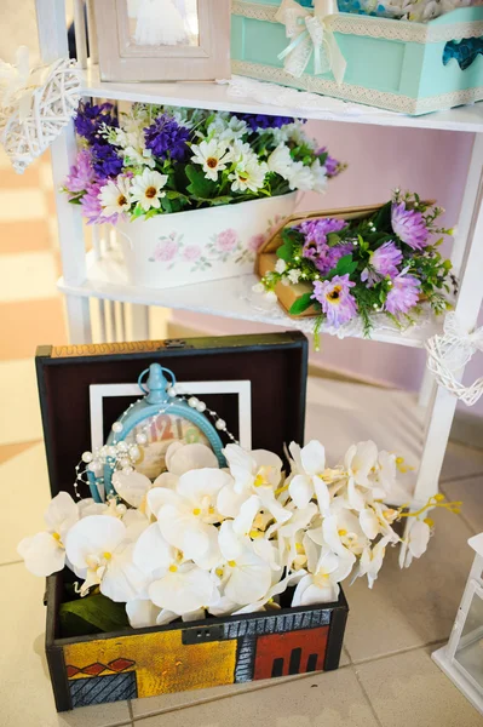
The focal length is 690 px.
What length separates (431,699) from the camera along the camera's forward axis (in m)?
1.19

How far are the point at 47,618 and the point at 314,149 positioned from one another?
98 cm

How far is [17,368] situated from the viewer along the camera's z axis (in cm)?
203

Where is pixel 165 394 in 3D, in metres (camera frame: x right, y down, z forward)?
(-0.14, 0.06, 1.23)

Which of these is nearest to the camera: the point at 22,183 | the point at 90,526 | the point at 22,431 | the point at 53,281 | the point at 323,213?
the point at 90,526

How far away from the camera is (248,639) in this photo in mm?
1114

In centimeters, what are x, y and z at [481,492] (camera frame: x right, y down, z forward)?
(58, 31, 165)

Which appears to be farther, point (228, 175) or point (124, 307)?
point (124, 307)

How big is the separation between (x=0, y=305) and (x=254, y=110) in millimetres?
1546

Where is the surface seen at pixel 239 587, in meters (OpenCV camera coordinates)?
(0.00, 0.35, 1.08)

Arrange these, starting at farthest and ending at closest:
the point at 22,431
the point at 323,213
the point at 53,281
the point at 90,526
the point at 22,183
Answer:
the point at 22,183 → the point at 53,281 → the point at 22,431 → the point at 323,213 → the point at 90,526

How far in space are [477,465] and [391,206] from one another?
0.79 m

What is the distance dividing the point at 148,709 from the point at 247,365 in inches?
24.4

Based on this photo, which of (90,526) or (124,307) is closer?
(90,526)

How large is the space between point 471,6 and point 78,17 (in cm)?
65

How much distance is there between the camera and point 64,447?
1311mm

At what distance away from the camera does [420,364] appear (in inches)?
70.8

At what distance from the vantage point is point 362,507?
1.12m

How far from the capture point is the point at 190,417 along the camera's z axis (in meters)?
1.27

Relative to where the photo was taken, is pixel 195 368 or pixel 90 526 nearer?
pixel 90 526

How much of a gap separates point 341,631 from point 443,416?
428mm

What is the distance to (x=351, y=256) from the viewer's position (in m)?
1.21

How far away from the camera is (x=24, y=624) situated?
1290 mm
